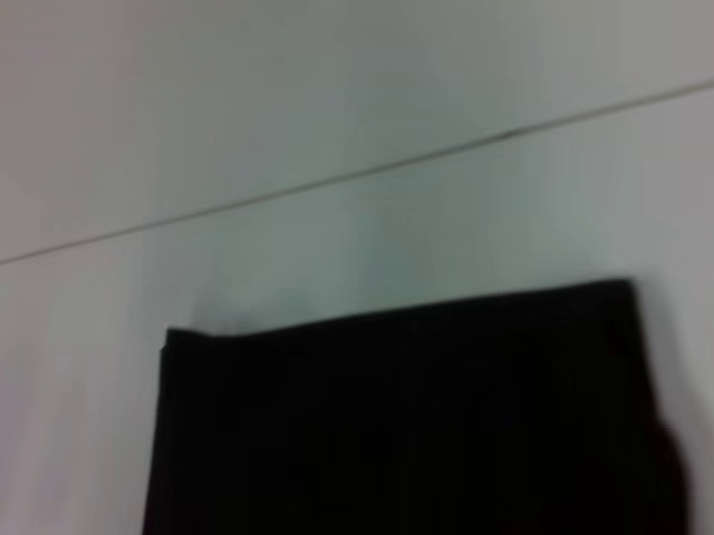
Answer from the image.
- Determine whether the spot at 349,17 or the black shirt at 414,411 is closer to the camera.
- The black shirt at 414,411, it seems.
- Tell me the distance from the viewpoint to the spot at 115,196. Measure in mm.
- Looks like 533 mm.
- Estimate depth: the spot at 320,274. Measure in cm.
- It's about 38.8 cm away.
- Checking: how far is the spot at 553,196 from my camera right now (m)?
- I'd estimate 0.325 m.
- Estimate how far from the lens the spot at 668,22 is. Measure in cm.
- The depth is 32.4 cm.
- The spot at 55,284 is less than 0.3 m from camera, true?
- No
